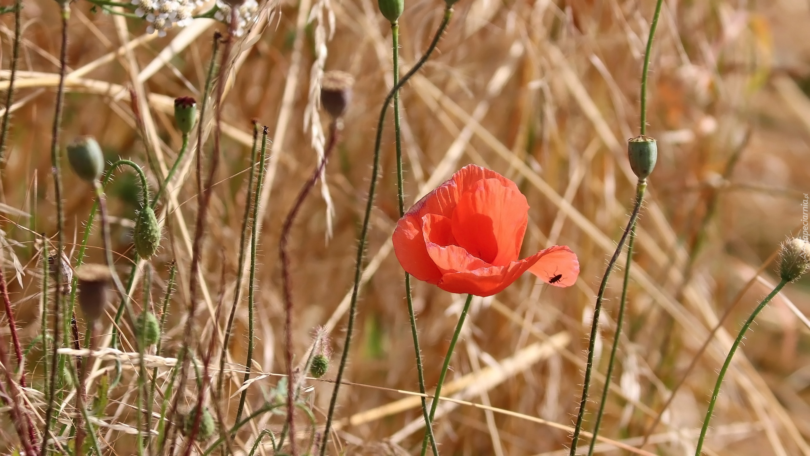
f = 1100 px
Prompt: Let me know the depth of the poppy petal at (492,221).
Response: The poppy petal at (492,221) sits 41.5 cm from the camera.

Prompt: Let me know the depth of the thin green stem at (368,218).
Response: The thin green stem at (368,218) sits 38.7 cm from the camera.

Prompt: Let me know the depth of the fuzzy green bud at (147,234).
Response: The fuzzy green bud at (147,234) sits 40.0 cm from the camera.

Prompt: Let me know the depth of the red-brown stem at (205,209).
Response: The red-brown stem at (205,209) sits 34.4 cm from the camera.

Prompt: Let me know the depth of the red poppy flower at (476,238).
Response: The red poppy flower at (476,238) sits 42.0 cm from the camera.

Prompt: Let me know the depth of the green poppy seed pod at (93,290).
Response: The green poppy seed pod at (93,290) sits 35.8 cm from the camera.

